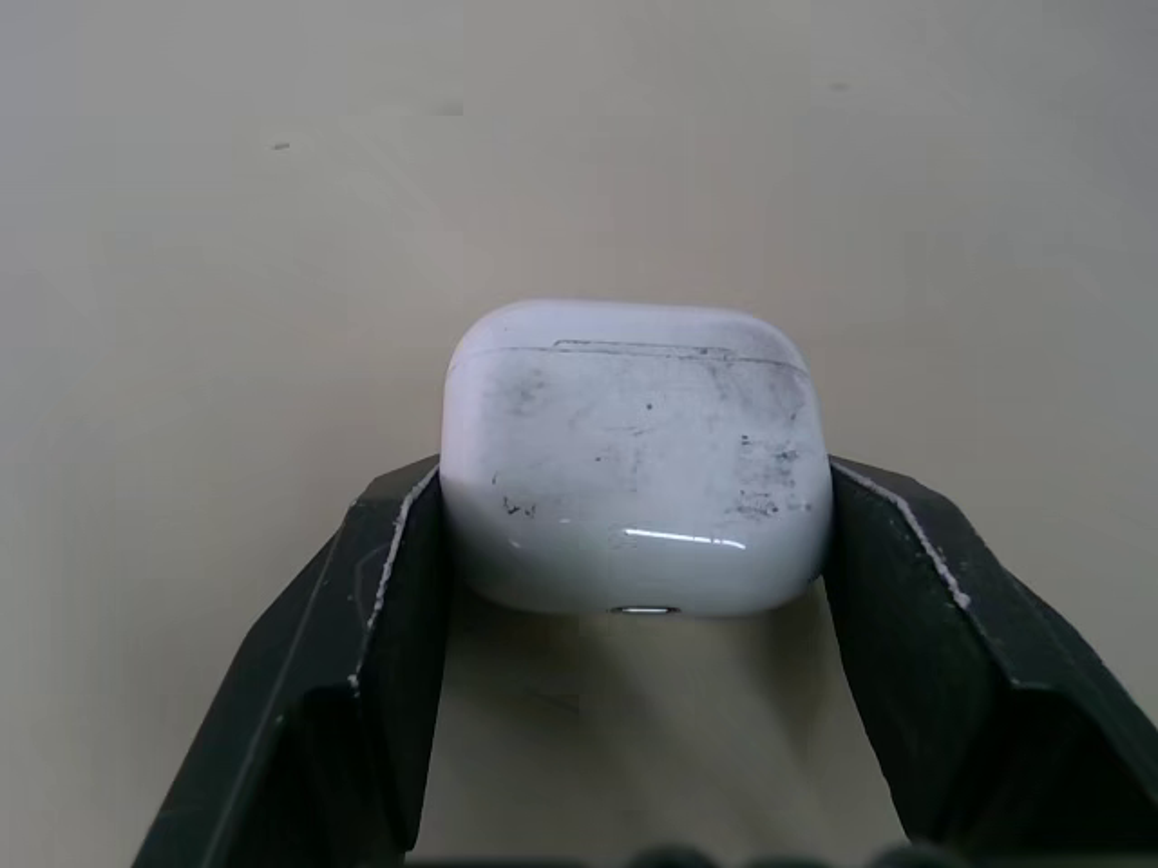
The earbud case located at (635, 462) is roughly 47 mm across.
